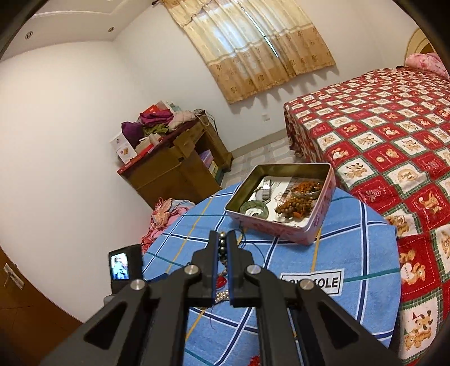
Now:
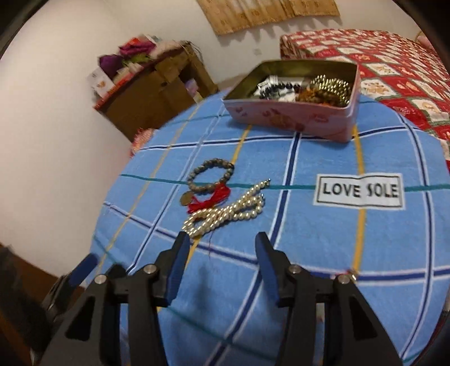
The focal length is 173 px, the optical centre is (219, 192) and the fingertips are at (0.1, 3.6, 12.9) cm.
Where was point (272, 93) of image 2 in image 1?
[263, 198]
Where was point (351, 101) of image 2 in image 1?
[311, 216]
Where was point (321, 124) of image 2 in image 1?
[290, 235]
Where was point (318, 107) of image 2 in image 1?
[286, 227]
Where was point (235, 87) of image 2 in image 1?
[236, 193]
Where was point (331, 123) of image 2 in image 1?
[296, 235]
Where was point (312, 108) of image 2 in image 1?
[282, 226]
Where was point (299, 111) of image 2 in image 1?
[275, 227]
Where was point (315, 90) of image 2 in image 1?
[292, 201]
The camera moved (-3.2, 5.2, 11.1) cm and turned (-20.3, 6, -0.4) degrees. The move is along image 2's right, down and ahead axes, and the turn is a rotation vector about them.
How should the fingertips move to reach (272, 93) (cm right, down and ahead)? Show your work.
In image 1: (263, 198)
Lens distortion: too large to triangulate
Estimated depth ≈ 24.3 cm
Right of the camera ≈ 8.8 cm
Down from the camera ≈ -16.3 cm
From the fingertips = (right, down, depth) - fingertips = (8.8, -16.3, 24.3) - (0.1, 3.6, 12.9) = (8.7, -19.9, 11.4) cm
Would closing now pinch that exact spot? no
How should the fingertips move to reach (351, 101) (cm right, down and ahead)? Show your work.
In image 1: (311, 216)
Lens distortion: too large to triangulate
Estimated depth ≈ 12.2 cm
Right of the camera ≈ 13.9 cm
Down from the camera ≈ -9.5 cm
From the fingertips = (right, down, depth) - fingertips = (13.9, -9.5, 12.2) - (0.1, 3.6, 12.9) = (13.8, -13.1, -0.7) cm
Would closing now pinch that exact spot? no
